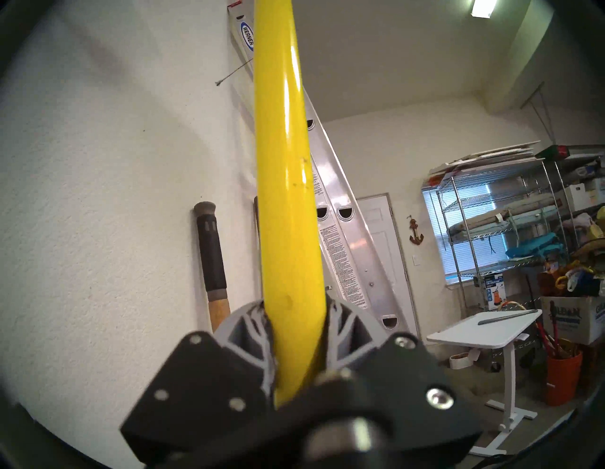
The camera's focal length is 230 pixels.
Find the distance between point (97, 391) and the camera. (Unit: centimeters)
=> 17.7 cm
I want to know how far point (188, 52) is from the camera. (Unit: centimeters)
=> 48.5 cm
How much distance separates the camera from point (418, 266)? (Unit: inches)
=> 108.7 in
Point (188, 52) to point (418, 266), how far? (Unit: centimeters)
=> 299.0 cm
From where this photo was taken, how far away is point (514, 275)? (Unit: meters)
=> 2.388 m
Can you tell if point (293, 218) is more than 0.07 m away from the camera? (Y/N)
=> Y
